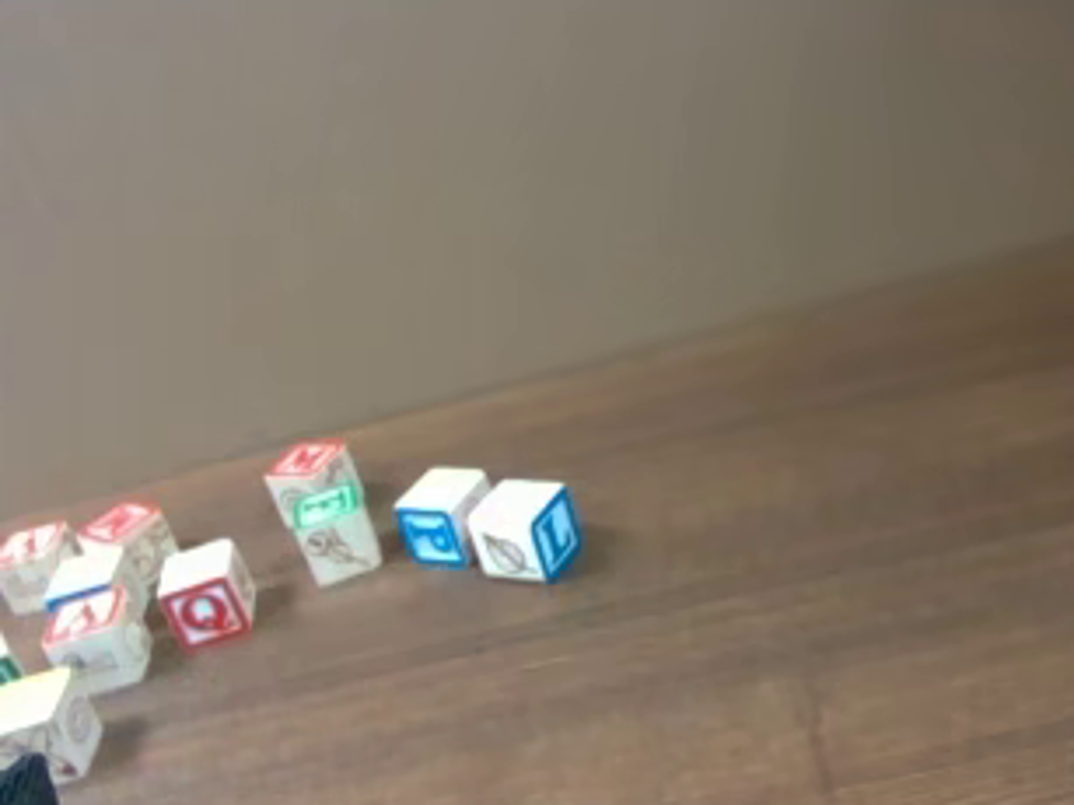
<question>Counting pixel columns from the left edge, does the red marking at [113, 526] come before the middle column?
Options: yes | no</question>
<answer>yes</answer>
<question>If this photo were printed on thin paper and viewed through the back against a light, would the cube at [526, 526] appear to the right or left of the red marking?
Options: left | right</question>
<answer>left</answer>
